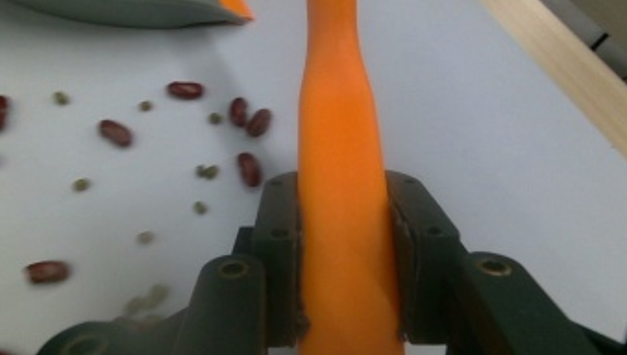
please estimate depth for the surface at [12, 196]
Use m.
Approximately 0.141 m

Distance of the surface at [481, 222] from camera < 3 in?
No

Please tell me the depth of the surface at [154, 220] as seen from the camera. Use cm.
Approximately 14.9 cm

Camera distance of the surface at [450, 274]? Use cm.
Approximately 7.4 cm

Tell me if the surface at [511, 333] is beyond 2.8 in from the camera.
No

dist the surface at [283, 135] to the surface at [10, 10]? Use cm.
Approximately 14.0 cm

